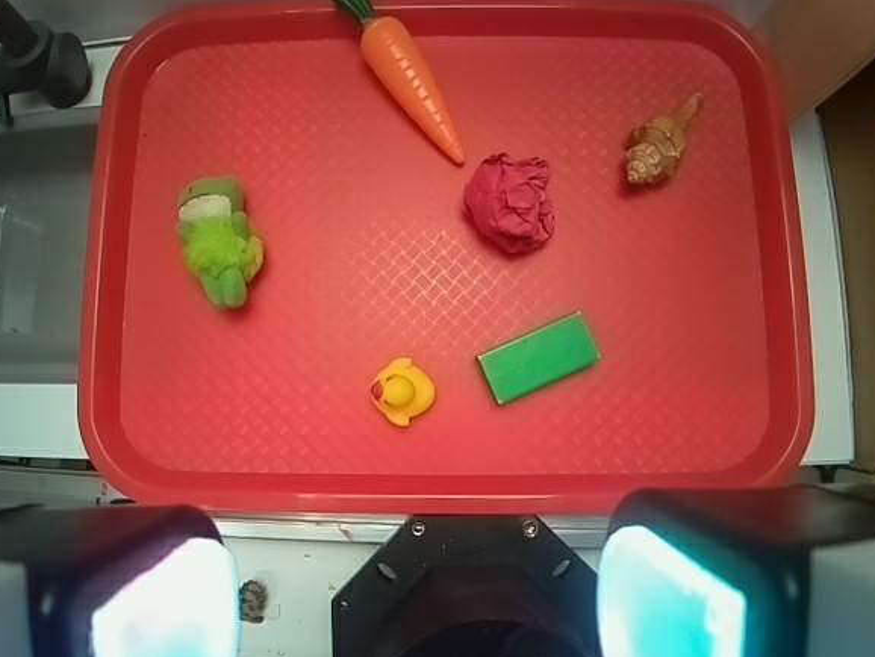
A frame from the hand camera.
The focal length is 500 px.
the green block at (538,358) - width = 3.1 cm.
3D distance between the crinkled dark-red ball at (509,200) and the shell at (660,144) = 9.6 cm.
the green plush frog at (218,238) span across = 4.2 cm.
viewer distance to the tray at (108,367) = 29.5 cm.
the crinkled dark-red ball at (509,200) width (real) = 4.9 cm.
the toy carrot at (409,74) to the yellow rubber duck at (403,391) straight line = 18.8 cm.
